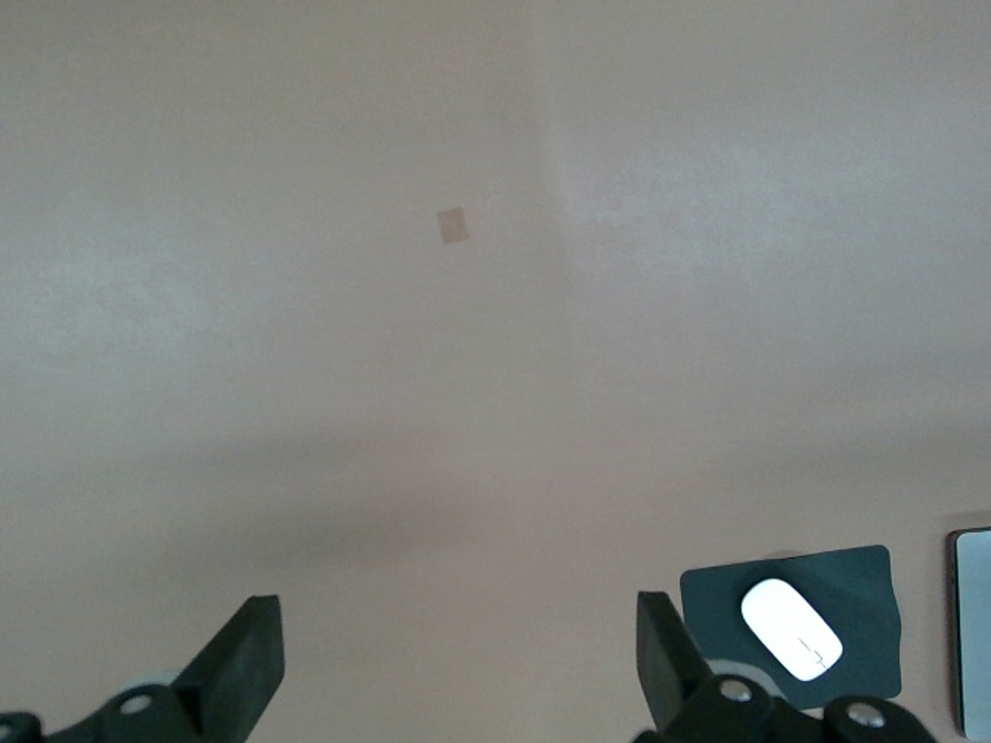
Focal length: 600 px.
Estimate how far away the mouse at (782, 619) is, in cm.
57.3
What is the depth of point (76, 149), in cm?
54.0
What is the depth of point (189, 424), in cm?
56.7
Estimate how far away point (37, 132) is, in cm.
53.8
